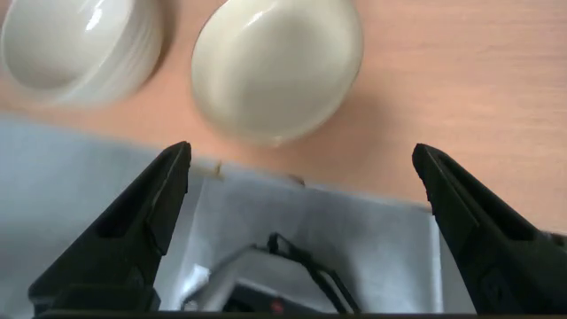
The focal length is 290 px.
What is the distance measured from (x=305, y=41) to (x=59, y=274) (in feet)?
0.754

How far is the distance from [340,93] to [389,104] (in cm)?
3.7

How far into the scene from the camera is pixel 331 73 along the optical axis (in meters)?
0.231

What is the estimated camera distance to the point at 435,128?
203 mm

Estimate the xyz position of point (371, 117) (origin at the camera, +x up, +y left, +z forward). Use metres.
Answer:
(0.031, -0.067, 0.217)

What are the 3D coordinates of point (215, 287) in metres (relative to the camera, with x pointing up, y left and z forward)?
(-0.380, 0.197, 0.850)

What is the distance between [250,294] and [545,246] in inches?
32.17

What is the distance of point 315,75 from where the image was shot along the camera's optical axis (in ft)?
0.774

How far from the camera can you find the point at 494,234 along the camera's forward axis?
0.239 feet

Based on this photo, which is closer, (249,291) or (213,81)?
(213,81)

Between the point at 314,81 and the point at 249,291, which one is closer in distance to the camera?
the point at 314,81

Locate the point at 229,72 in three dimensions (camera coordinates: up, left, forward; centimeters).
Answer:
(7.7, 4.7, 25.7)

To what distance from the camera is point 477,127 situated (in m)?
0.196

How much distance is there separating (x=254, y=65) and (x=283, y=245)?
2.430 ft

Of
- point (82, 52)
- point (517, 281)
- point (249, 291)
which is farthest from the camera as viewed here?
point (249, 291)

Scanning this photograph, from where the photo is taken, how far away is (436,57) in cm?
21.1

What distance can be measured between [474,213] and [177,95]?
0.257 m

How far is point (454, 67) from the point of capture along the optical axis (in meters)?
0.207

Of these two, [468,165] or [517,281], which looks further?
[468,165]

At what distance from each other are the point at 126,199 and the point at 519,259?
0.332 feet

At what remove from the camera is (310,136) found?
228 millimetres

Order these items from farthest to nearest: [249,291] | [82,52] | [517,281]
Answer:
[249,291], [82,52], [517,281]

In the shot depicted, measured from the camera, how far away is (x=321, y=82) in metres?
0.233
